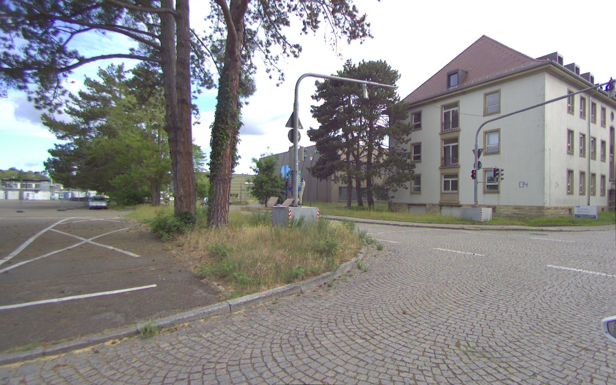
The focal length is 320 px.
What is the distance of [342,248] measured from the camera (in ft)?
26.6

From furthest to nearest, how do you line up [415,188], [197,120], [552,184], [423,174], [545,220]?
[415,188] > [423,174] > [552,184] > [545,220] > [197,120]

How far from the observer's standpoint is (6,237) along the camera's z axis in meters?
8.85

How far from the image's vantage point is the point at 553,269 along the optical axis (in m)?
6.79

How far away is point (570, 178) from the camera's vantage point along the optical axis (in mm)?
29149

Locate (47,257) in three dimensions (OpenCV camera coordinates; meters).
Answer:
(-5.61, 1.28, 6.74)

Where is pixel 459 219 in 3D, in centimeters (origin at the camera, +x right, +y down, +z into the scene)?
(959, 152, 2030)

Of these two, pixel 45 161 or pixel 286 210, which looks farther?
pixel 45 161

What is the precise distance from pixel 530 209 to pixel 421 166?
38.3 ft

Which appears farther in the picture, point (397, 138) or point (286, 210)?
point (397, 138)

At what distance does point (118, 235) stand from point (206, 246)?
15.2ft

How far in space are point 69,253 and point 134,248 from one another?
1303mm

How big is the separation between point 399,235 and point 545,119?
22197 mm

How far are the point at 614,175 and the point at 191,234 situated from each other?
4843 cm

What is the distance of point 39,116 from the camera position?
37.5m

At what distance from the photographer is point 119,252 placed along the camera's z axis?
7462mm

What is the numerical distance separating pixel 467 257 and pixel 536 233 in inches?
323

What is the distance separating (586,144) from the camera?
1232 inches

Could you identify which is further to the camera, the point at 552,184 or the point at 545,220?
the point at 552,184

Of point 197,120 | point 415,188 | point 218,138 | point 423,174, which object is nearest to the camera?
point 218,138

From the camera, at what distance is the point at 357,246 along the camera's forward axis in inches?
349

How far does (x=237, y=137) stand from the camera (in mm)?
11146

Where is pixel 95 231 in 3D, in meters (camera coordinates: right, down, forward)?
(-7.18, 1.17, 10.55)
